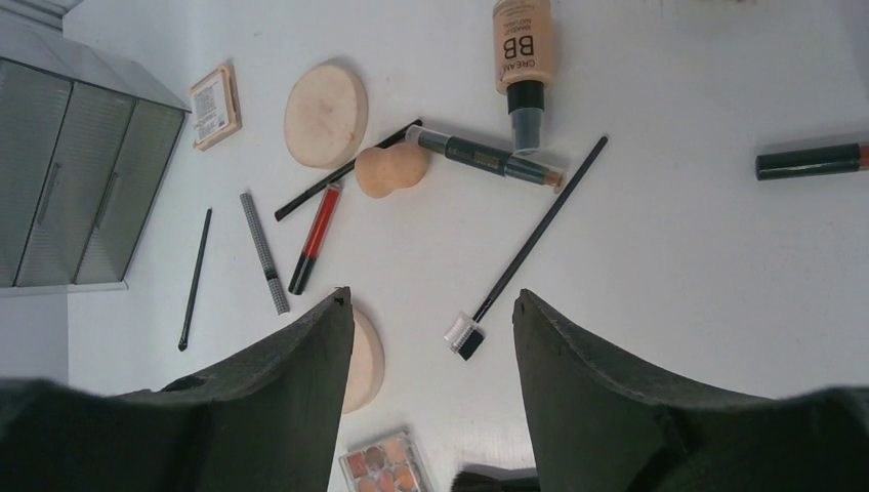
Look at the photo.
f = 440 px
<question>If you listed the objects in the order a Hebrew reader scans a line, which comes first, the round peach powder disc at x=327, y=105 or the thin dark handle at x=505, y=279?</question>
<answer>The thin dark handle.</answer>
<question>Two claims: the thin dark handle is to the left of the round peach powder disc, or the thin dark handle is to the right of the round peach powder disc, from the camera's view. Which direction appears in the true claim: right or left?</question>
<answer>Right.</answer>
